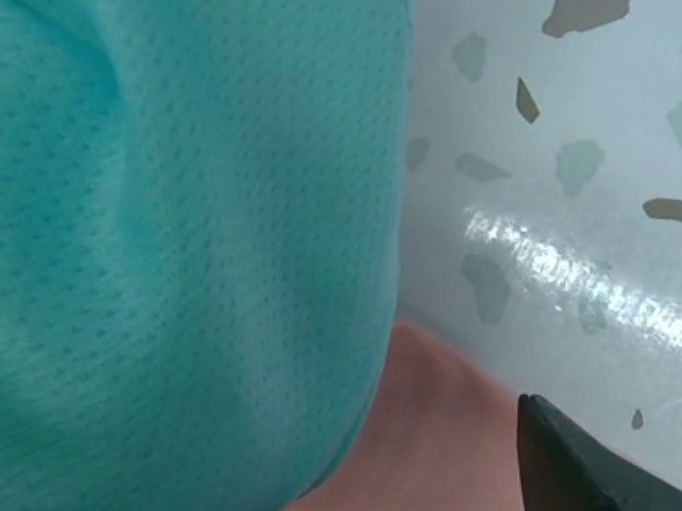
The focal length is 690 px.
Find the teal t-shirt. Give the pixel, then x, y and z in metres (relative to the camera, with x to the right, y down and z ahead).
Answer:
(96, 220), at (-0.023, -0.003, 0.068)

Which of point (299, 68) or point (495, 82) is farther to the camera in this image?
point (495, 82)

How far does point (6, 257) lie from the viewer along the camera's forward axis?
0.066m

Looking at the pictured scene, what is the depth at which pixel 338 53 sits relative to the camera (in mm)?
76

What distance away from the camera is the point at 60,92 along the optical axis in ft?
0.227

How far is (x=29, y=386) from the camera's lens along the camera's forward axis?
0.213 ft

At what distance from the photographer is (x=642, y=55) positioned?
16.1 cm

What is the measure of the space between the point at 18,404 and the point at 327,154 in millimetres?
39

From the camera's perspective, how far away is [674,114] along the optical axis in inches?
6.36

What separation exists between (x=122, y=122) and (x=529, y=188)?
0.118 m

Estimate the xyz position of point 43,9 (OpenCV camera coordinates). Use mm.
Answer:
(-28, -23, 71)

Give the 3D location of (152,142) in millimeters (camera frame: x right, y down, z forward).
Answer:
(-18, -11, 69)

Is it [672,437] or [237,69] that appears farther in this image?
[672,437]

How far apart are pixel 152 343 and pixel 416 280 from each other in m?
0.110

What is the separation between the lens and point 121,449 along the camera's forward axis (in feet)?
0.223

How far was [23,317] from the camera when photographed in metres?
0.065
